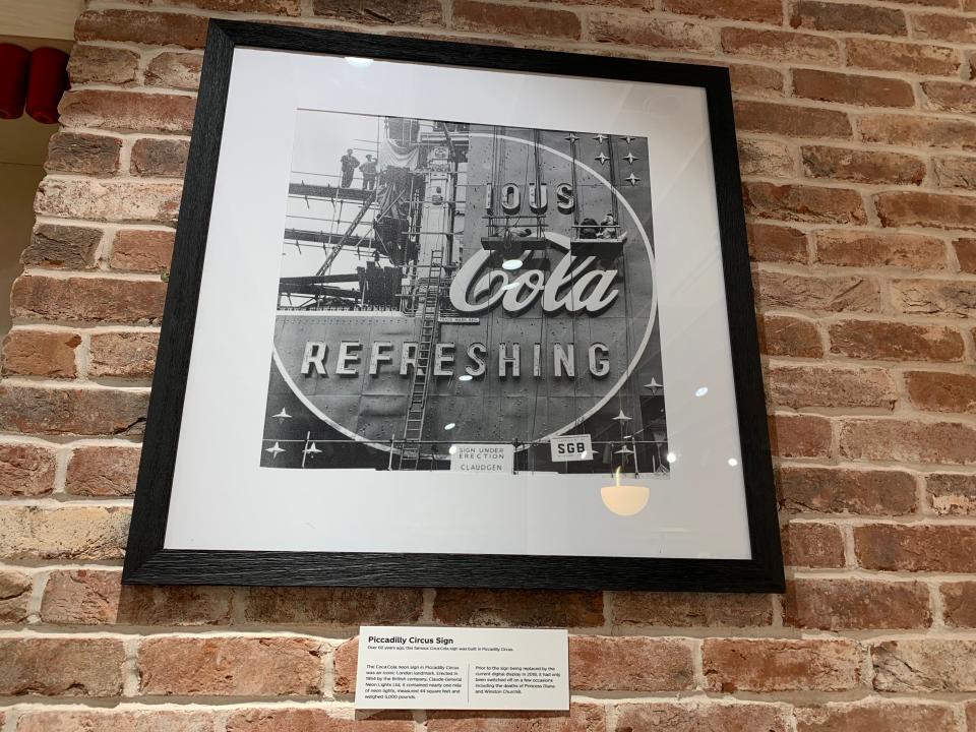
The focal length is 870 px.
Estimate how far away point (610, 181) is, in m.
1.207
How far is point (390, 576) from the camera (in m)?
1.024
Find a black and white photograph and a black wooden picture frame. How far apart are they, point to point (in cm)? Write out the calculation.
Black and white photograph: pixel (454, 325), depth ~ 112.7 cm
Black wooden picture frame: pixel (443, 564), depth ~ 103.4 cm
Offset in the image plane ~ 28.7 cm
Depth offset = 112.7 - 103.4 = 9.3 cm
Distance = sqrt(offset in the image plane**2 + depth offset**2) = sqrt(28.7**2 + 9.3**2) = 30.2 cm
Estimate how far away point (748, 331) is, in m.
1.162
